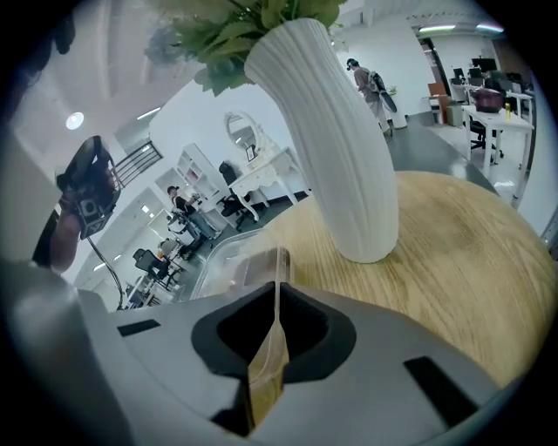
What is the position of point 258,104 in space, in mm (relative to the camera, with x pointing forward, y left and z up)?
(1333, 260, 1463)

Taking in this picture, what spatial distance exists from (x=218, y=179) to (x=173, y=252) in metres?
2.312

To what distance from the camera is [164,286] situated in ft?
8.585

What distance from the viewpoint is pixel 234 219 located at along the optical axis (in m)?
2.978

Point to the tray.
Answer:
(234,266)

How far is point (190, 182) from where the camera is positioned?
3.064m

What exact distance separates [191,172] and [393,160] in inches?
163.48

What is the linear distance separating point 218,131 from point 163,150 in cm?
321.1

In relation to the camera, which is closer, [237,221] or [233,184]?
[233,184]

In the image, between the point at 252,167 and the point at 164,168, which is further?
the point at 164,168

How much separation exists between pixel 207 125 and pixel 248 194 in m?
1.574

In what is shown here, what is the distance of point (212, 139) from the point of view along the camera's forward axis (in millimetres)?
2111

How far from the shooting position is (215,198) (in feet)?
8.994

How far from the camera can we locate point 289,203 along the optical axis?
2.323 meters

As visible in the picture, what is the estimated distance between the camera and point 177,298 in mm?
2131

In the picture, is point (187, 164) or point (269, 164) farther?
point (187, 164)

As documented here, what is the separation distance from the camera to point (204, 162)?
2583mm

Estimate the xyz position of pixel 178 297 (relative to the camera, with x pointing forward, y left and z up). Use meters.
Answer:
(2.139, 2.113, -1.604)
